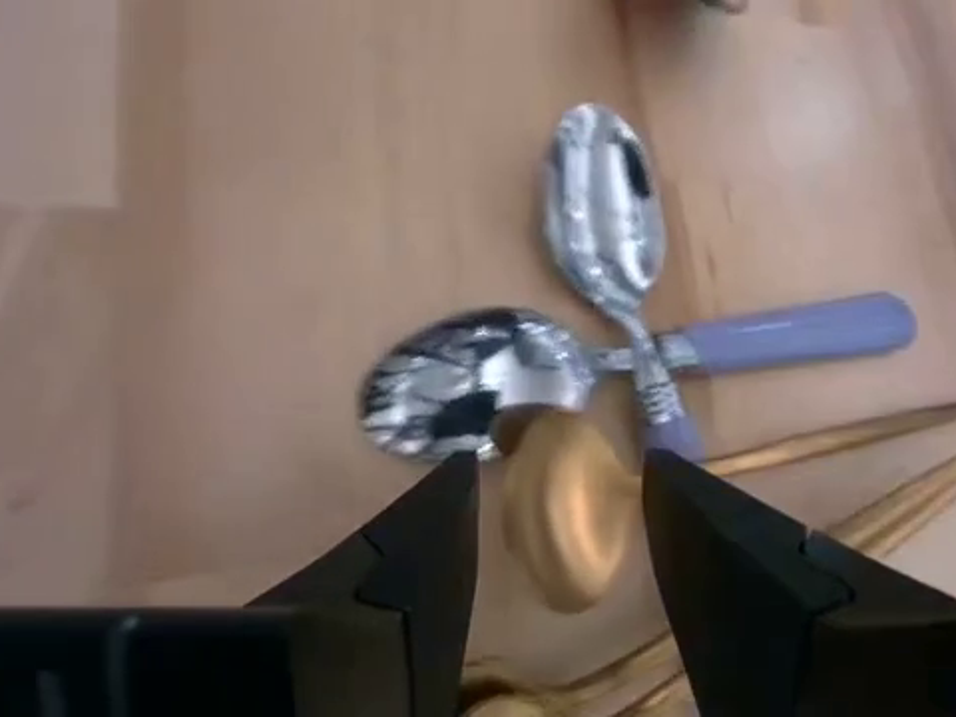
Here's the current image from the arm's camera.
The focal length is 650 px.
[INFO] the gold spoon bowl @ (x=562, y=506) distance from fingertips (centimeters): 2
